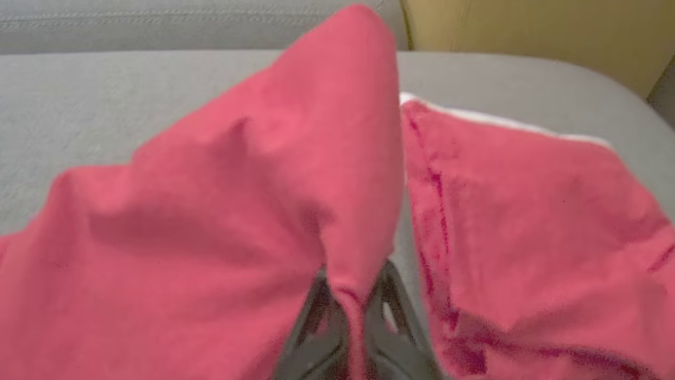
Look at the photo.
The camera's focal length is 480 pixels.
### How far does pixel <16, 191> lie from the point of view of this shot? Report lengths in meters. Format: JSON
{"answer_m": 0.284}

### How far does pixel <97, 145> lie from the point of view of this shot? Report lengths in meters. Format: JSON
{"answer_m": 0.320}

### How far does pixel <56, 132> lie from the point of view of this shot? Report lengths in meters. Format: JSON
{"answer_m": 0.329}

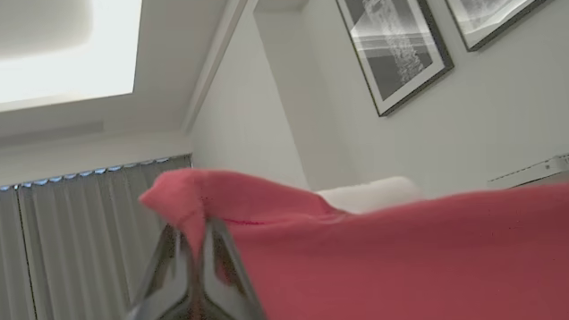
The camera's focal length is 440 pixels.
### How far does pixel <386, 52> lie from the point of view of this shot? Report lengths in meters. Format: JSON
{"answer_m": 1.882}

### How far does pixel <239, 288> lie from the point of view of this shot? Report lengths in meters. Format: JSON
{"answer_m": 0.079}

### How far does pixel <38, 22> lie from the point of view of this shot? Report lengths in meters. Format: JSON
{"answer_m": 2.334}

